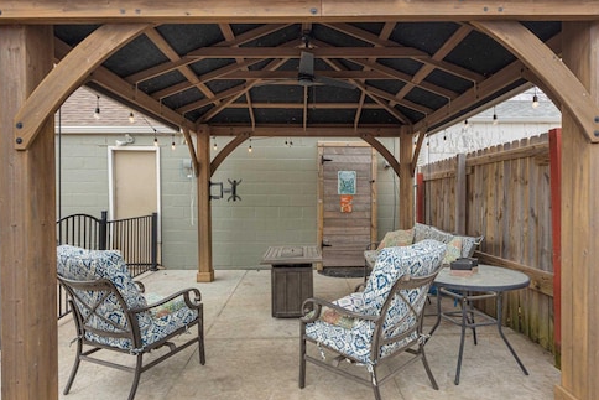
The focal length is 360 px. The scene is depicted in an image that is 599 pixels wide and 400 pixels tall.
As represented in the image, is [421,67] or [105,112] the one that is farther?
[105,112]

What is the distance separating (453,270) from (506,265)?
109 centimetres

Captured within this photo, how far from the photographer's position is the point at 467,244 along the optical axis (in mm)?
3943

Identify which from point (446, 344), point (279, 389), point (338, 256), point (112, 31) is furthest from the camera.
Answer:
point (338, 256)

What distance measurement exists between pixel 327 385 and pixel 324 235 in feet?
13.2

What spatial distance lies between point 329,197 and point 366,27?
3786mm

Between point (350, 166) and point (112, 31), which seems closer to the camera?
point (112, 31)

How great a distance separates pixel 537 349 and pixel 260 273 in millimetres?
4115

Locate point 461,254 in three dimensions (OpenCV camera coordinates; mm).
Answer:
(1706, 574, 3896)

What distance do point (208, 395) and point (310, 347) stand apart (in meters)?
1.03

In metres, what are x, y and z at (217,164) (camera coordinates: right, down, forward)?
(-1.31, -0.57, 5.66)

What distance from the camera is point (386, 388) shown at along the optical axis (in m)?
2.58

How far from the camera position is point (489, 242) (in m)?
4.10

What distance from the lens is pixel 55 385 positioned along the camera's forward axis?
206 centimetres

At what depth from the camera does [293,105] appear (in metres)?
4.83

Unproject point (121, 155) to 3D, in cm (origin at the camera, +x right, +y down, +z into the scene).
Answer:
(-326, -82, 647)

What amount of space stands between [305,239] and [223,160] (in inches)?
81.4

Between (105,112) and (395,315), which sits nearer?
(395,315)

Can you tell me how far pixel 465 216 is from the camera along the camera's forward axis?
4.61 m

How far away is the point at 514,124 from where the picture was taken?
7.64 meters

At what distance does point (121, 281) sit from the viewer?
2330mm

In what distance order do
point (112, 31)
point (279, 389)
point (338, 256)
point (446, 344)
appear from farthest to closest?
1. point (338, 256)
2. point (446, 344)
3. point (279, 389)
4. point (112, 31)

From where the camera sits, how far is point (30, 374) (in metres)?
1.91
